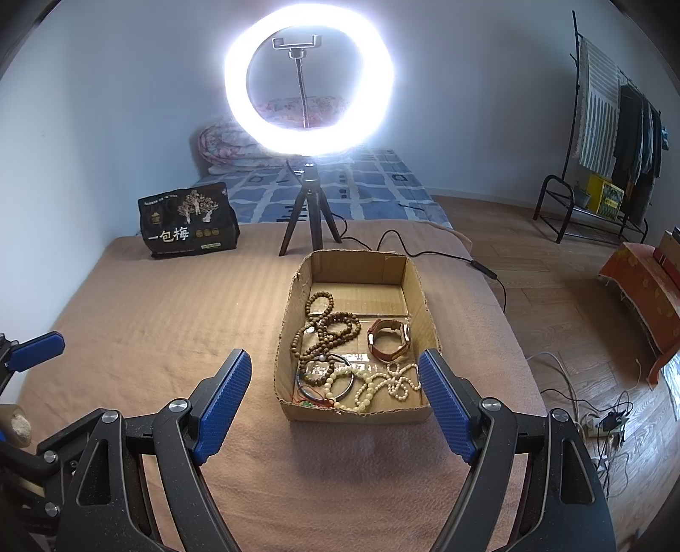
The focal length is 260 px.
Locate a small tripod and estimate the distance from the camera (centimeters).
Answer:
(314, 212), 44.1 centimeters

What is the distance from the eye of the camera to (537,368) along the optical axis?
2.053 ft

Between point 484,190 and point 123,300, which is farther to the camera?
point 484,190

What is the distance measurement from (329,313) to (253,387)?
0.155 meters

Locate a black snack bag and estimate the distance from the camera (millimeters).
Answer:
[190,222], 503 millimeters

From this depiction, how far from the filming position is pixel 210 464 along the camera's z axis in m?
0.211

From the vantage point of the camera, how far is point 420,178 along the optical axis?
1.635 metres

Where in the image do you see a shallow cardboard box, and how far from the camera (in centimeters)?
[292,323], 32.8 centimeters

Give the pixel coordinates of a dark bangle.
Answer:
(351, 382)

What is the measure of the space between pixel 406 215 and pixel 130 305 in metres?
0.717

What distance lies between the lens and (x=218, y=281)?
464mm

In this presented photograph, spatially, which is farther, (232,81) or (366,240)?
(366,240)

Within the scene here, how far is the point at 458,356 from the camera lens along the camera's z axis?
33.3cm

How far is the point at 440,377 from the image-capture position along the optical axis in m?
0.090

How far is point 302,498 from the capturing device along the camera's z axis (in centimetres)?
19.3

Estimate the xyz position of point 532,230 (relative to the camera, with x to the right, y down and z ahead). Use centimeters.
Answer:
(124.6, -30.0, 134.9)

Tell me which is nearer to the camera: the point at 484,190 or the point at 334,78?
the point at 334,78

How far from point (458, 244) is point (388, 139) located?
3.948ft

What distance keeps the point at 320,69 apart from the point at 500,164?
53.34 inches

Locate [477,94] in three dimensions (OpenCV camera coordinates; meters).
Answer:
(0.897, -1.178, 1.218)

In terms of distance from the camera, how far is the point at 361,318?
1.266ft

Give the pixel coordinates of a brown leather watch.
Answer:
(389, 339)
